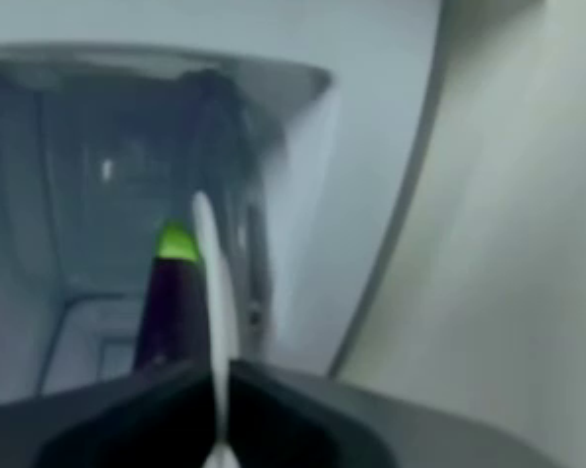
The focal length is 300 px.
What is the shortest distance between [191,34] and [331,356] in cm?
13.2

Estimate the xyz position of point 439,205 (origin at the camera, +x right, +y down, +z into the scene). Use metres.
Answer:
(0.050, -0.009, 0.100)

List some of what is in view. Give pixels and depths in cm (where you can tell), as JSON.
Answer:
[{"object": "open microwave", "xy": [382, 97], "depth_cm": 8.0}, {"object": "eggplant", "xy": [160, 307]}]

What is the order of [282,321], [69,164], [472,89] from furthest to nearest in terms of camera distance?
[69,164]
[282,321]
[472,89]

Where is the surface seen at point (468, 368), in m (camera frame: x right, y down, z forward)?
(0.056, 0.041, 0.086)

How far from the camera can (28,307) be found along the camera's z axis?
0.208 meters

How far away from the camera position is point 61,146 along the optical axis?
0.233m

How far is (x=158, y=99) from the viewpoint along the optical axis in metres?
0.256

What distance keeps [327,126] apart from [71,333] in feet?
1.113

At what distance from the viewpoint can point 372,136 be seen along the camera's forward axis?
8.5 cm

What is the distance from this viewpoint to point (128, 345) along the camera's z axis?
0.994ft

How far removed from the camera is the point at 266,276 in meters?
0.123

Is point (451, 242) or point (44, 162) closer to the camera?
point (451, 242)

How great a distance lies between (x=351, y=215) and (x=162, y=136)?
9.97 inches

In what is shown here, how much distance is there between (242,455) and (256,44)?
0.419 ft

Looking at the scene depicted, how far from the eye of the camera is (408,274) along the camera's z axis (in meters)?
0.114

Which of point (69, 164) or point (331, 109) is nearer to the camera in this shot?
point (331, 109)

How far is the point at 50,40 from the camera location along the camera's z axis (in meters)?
0.042
